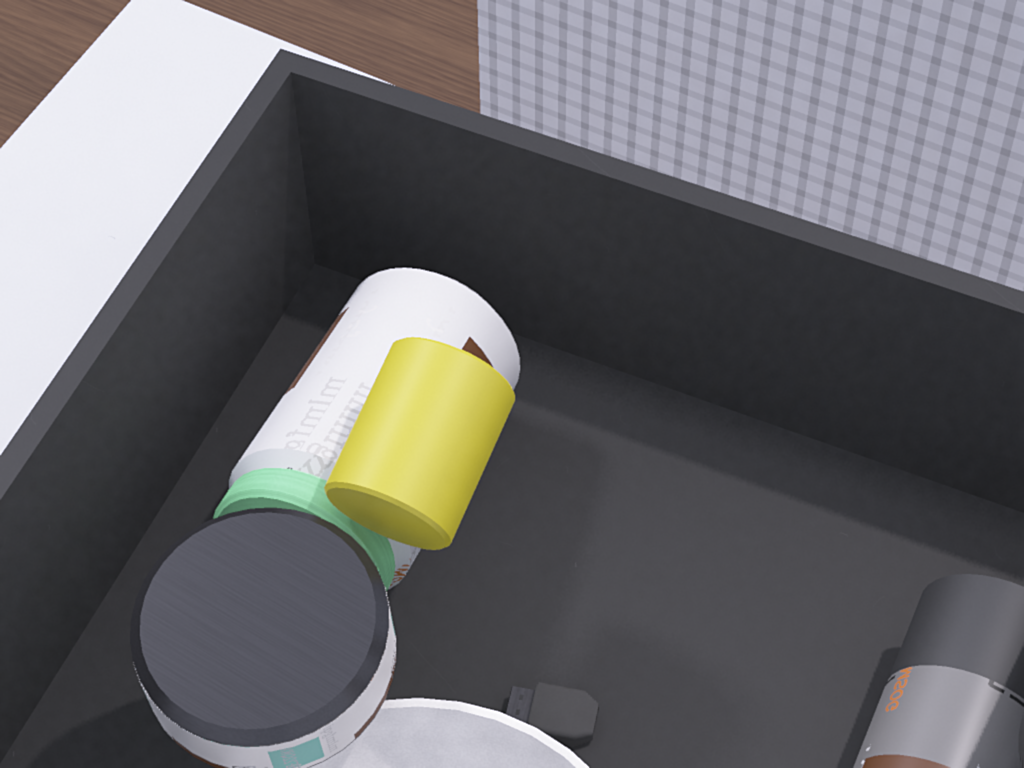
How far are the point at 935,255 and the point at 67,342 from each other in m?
0.68

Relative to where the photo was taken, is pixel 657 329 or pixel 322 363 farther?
pixel 657 329

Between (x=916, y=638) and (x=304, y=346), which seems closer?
(x=916, y=638)

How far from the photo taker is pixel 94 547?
0.85m

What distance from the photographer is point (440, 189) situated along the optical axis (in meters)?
0.89

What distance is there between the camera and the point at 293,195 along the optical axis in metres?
0.92

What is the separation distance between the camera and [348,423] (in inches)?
32.03

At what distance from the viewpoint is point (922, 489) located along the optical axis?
89.7cm

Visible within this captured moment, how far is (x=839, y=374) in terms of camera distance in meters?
0.87

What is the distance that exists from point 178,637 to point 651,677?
195mm

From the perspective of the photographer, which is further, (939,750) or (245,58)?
(245,58)

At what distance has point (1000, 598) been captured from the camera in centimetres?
79.9

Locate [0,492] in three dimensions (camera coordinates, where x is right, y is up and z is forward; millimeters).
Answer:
(-170, -36, 760)

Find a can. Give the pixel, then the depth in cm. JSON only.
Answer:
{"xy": [264, 640], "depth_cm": 73.9}

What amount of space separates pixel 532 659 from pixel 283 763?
142mm

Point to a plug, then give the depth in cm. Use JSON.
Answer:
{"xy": [556, 712], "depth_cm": 83.0}

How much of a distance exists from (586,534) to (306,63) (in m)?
0.21

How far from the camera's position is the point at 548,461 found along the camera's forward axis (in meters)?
0.91

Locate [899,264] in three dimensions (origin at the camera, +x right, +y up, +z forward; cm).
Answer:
(13.8, 4.2, 81.3)
